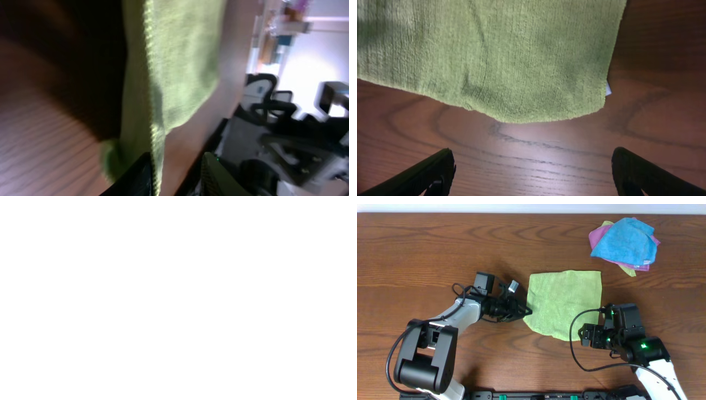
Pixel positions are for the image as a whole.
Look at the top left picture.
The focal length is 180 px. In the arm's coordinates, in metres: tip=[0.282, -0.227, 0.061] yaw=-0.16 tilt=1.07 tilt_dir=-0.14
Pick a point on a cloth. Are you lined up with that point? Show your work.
Cloth: at (180, 60)
Going straight down, the gripper lands at: (82, 122)
Offset right in the picture ≈ 0.141 m
Offset up in the picture ≈ 0.020 m
Picture right, in the arm's axes = (cos(yaw), sin(yaw)) = (cos(-0.16), sin(-0.16)) = (0.987, -0.159)
Picture up, in the arm's axes = (-sin(yaw), cos(yaw)) = (0.159, 0.987)
Move = offset right × picture right + offset up × picture up = 0.141 × (0.987, -0.159) + 0.020 × (0.159, 0.987) = (0.142, -0.003) m
New position = tip + move = (0.282, -0.227) + (0.142, -0.003) = (0.424, -0.230) m
Distance to move = √(0.142² + (-0.003)²) = 0.142 m
Lined up (within 0.02 m)? 0.142 ≥ 0.02, so no
